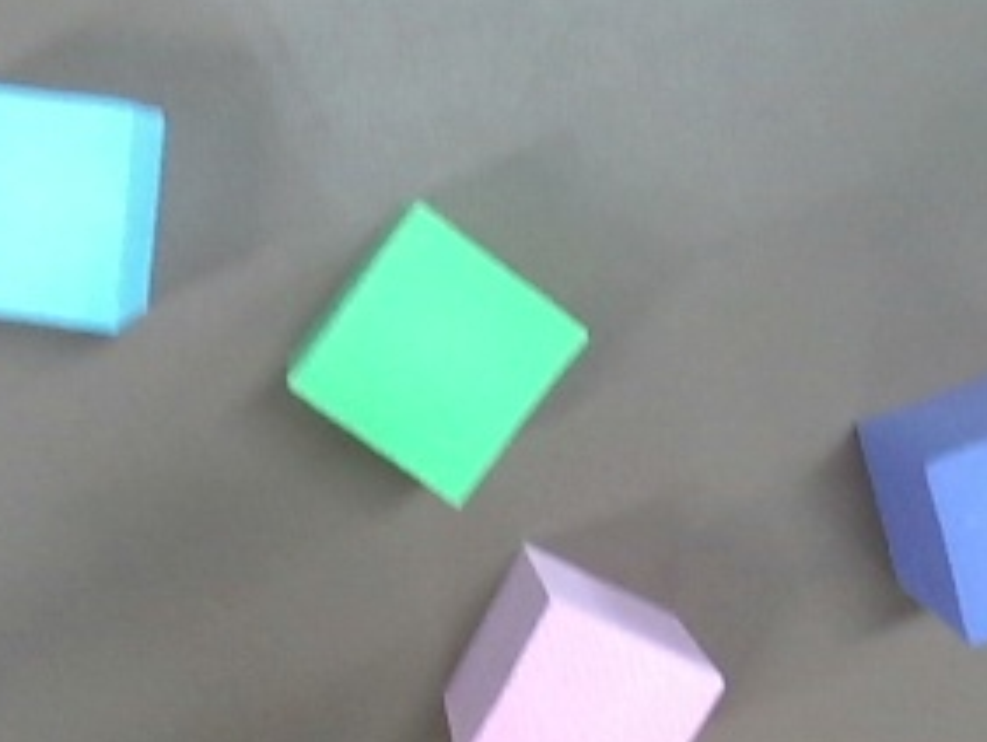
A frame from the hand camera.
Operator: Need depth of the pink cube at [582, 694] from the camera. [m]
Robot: about 0.401 m
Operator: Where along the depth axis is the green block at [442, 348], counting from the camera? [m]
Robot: about 0.376 m
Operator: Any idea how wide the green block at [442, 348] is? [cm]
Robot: about 6.0 cm
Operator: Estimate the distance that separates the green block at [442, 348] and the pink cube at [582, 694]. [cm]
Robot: about 11.0 cm
